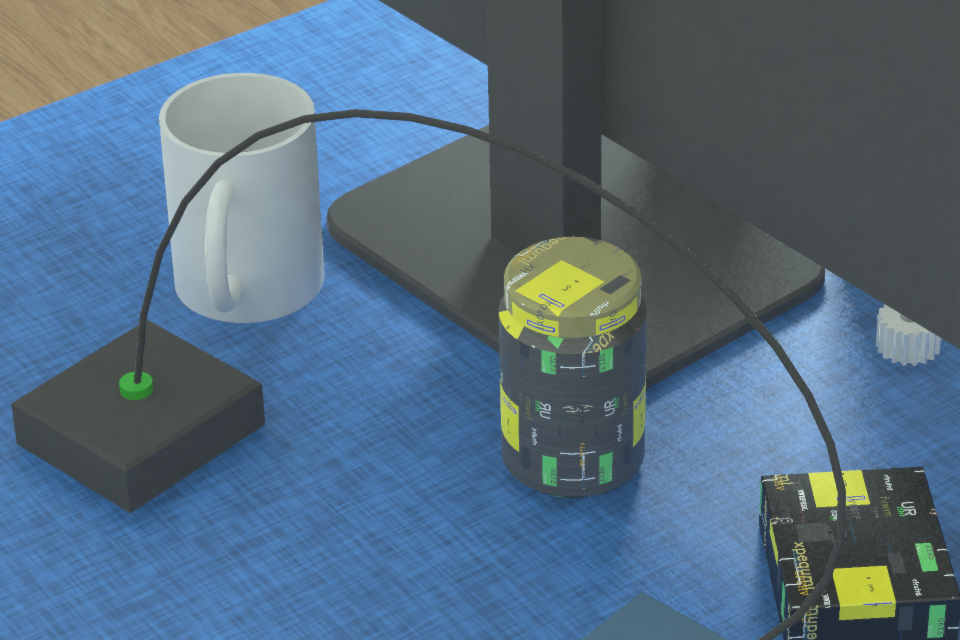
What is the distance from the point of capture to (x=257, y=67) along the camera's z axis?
174.9 cm

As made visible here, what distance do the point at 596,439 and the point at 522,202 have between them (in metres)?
0.18

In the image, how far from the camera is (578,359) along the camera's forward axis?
1.39 metres

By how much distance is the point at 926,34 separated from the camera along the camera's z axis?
1.32 meters

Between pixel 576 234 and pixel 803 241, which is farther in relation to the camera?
pixel 576 234

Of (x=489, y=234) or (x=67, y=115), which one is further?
(x=67, y=115)

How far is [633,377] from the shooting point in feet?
4.62

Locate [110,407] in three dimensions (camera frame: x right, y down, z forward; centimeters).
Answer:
(-17.1, 4.0, 145.7)

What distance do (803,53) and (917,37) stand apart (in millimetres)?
75

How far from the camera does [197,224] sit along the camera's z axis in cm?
152.8

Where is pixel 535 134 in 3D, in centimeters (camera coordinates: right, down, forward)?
(2.7, -9.0, 152.6)

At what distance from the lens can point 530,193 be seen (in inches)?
61.04

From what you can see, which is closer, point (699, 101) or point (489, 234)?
point (699, 101)

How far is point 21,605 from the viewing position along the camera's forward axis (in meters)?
1.39

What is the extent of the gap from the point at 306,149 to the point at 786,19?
0.859 feet

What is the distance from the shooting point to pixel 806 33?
137.9 cm

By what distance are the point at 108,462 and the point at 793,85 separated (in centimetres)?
35.2
